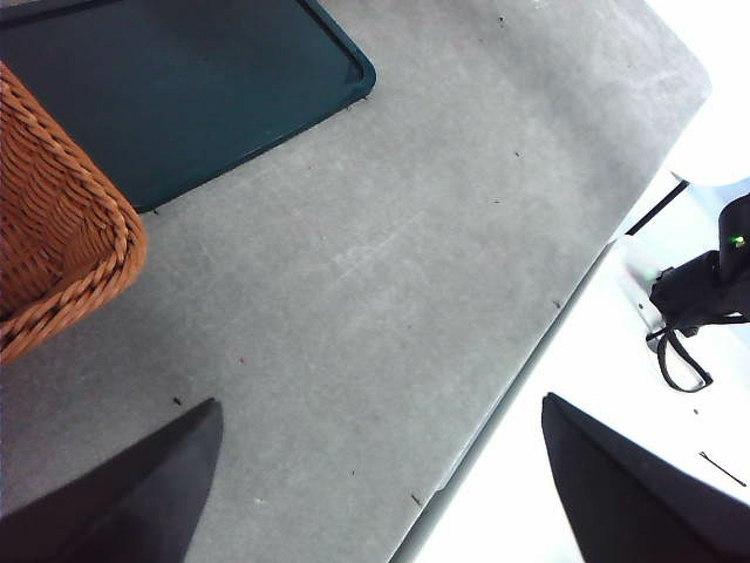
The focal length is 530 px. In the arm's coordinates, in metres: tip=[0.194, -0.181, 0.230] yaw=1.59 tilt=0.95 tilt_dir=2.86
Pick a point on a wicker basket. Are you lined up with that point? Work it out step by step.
Wicker basket: at (72, 233)
Spot straight below the gripper: (242, 520)
Offset right in the image: about -0.112 m
Offset up in the image: about 0.128 m
Image right, in the arm's axes = (cos(yaw), sin(yaw)) = (cos(1.59), sin(1.59)) = (-0.019, 1.000)
Image up, in the arm's axes = (-sin(yaw), cos(yaw)) = (-1.000, -0.019)
Move = offset right * image right + offset up * image up = -0.112 * (-0.019, 1.000) + 0.128 * (-1.000, -0.019) = (-0.126, -0.114) m
Goal = tip + move = (0.194, -0.181) + (-0.126, -0.114) = (0.068, -0.295) m
Distance to move = sqrt((-0.126)^2 + (-0.114)^2) = 0.170 m
Lined up (within 0.02 m)? 0.170 >= 0.02, so no
